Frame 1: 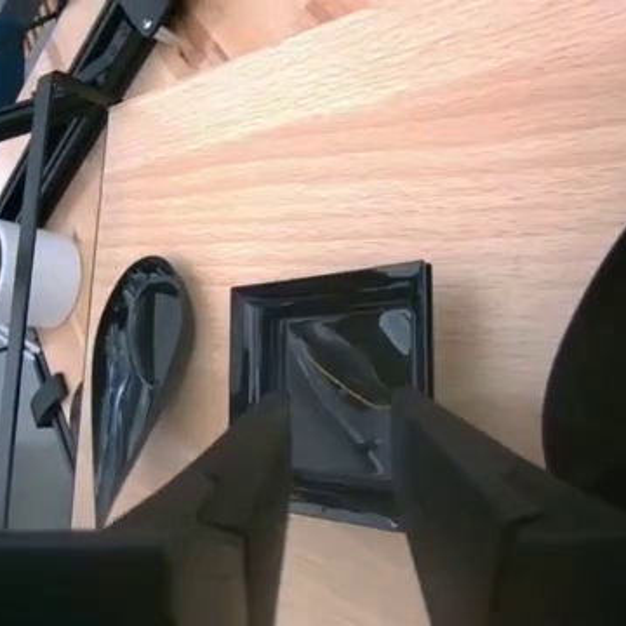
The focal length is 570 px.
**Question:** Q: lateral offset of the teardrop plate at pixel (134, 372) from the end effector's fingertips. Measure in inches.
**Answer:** left: 2.6

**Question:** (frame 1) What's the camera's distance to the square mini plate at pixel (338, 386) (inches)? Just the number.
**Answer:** 5.8

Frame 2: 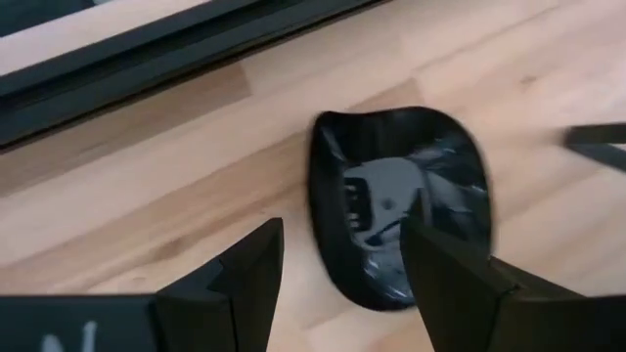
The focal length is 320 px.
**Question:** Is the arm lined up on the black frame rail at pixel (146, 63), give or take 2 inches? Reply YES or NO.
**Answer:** NO

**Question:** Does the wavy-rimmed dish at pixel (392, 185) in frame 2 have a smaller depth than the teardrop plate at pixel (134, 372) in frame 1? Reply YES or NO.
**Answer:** YES

